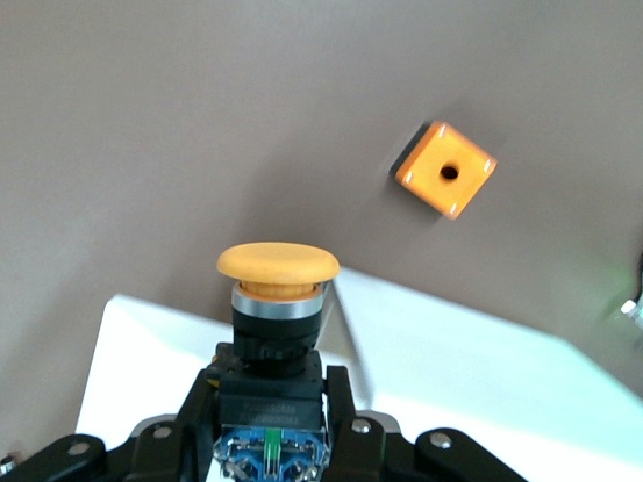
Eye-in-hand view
[request] I need the length of the yellow cap. Give it in centimetres.
[reply] Around 3.7cm
[request] how far away is the yellow cap from the camera in this shot
Give it in centimetres.
[reply] Around 14.0cm
